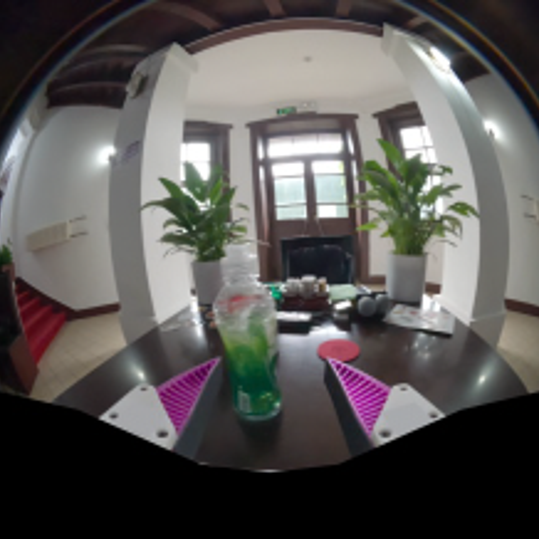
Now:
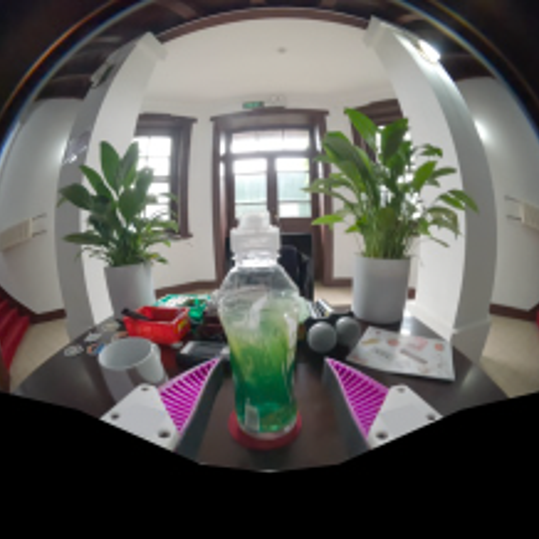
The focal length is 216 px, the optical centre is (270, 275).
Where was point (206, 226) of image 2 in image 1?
[249, 227]
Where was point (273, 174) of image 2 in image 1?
[310, 177]
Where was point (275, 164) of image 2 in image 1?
[312, 167]
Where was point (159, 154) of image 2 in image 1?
[199, 159]
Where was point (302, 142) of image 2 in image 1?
[336, 145]
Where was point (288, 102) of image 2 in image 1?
[319, 107]
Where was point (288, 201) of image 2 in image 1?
[325, 203]
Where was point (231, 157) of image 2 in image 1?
[269, 161]
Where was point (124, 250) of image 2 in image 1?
[211, 250]
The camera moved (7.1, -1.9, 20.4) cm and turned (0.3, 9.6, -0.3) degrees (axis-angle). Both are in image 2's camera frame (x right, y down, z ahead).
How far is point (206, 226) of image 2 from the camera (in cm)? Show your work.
In image 1: (249, 227)
Lens distortion: small
Corrected for the turn = (249, 227) rotated by (-0.3, -9.6, 0.3) degrees = (212, 227)
Disparity in x = 212 - 206 = 6 px, too small to triangulate
Depth by eye ≈ 312.3 cm
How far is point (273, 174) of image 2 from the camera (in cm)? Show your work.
In image 1: (310, 177)
Lens distortion: too large to triangulate
Depth by eye ≈ 306.7 cm
